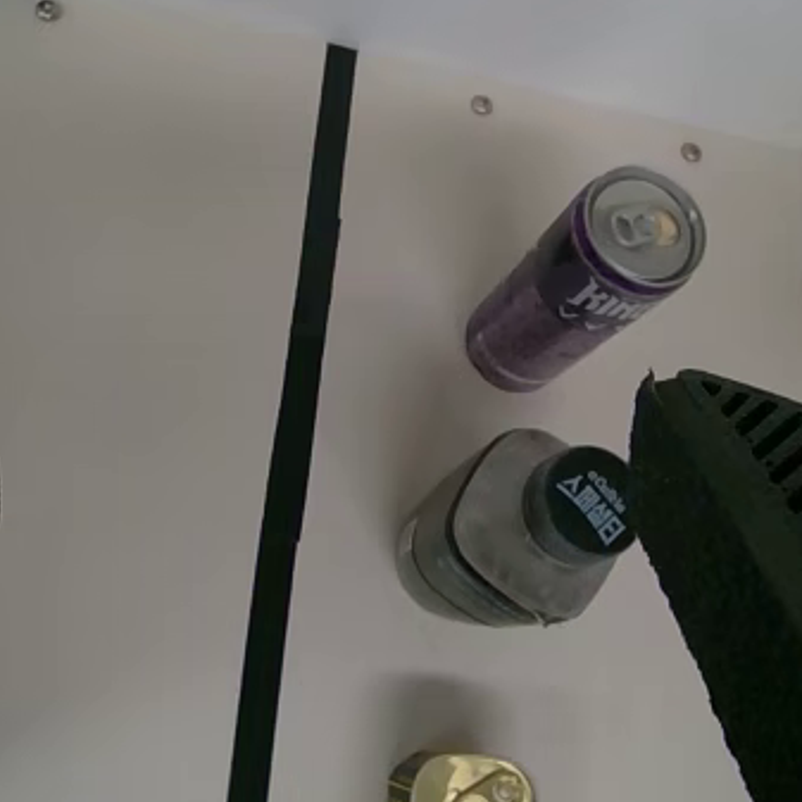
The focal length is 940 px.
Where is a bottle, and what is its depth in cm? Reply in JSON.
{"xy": [498, 543], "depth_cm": 34.5}
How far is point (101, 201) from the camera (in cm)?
49.1
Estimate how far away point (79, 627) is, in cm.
42.1
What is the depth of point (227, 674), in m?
0.429
